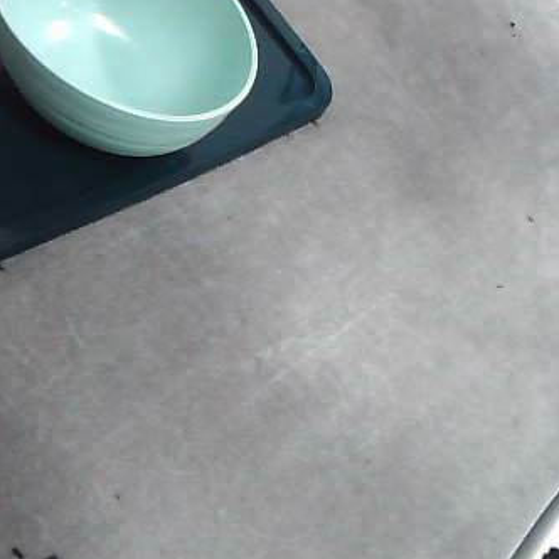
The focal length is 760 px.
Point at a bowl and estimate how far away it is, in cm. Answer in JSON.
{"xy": [135, 69], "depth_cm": 39.6}
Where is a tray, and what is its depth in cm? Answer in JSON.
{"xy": [9, 179], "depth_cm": 34.1}
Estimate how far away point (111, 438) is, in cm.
31.9
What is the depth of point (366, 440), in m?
0.380
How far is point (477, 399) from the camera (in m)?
0.426
